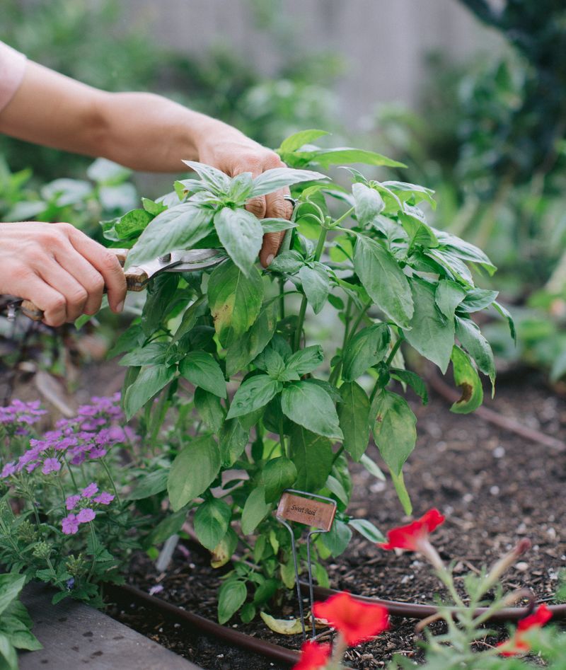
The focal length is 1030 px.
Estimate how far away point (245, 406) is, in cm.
86.5
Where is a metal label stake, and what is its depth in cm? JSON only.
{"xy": [311, 518], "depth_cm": 89.9}
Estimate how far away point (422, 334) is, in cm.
86.9
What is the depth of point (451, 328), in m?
0.872
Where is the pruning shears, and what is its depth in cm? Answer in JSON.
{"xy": [151, 270], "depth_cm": 88.1}
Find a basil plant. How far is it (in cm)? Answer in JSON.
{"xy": [269, 360], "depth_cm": 89.3}
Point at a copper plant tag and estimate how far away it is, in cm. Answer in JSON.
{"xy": [306, 511], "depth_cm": 90.0}
